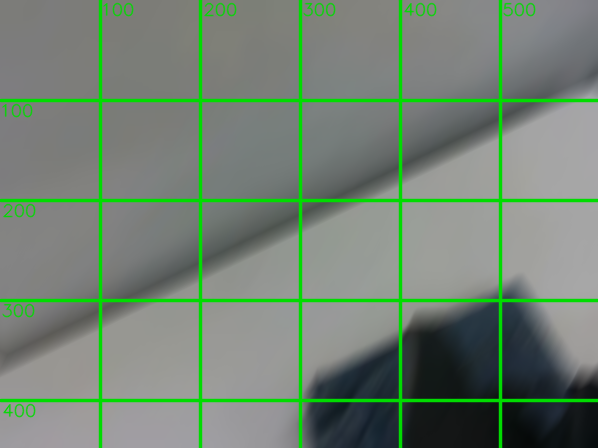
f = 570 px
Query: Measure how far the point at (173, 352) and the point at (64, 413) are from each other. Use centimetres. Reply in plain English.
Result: The straight-line distance between the point at (173, 352) and the point at (64, 413) is 9.7 cm.
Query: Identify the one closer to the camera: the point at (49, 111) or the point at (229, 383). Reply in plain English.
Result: The nearer to the camera, of the point at (49, 111) and the point at (229, 383), is the point at (49, 111).
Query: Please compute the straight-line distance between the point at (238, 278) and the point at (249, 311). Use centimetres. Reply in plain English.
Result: The 3D distance between the point at (238, 278) and the point at (249, 311) comes to 3.9 cm.
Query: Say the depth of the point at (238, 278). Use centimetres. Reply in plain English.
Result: The z-distance from the camera to the point at (238, 278) is 52.4 cm.
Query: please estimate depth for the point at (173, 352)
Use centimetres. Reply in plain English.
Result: The distance from the camera to the point at (173, 352) is 48.9 cm.
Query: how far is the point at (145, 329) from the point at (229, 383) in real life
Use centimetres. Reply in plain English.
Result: The point at (145, 329) lies at a distance from the point at (229, 383) of about 10.2 cm.
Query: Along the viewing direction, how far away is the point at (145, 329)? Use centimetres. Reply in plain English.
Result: The camera sees the point at (145, 329) at a depth of 51.0 cm.
